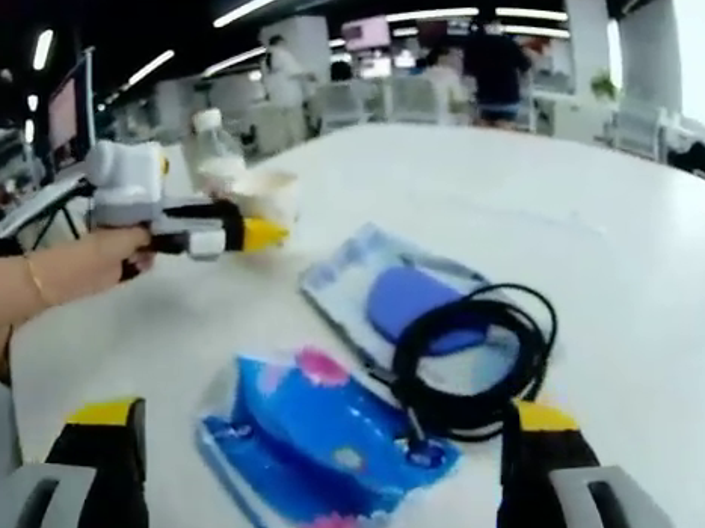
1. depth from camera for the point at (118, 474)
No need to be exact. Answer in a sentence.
The depth of the point at (118, 474) is 5 cm.
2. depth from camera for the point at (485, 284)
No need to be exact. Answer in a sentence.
The depth of the point at (485, 284) is 27 cm.
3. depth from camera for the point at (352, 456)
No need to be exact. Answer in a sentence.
The depth of the point at (352, 456) is 14 cm.
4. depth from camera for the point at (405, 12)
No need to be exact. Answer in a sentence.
The depth of the point at (405, 12) is 385 cm.
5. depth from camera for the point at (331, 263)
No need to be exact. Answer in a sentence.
The depth of the point at (331, 263) is 30 cm.
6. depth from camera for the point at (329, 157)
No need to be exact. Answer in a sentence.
The depth of the point at (329, 157) is 72 cm.
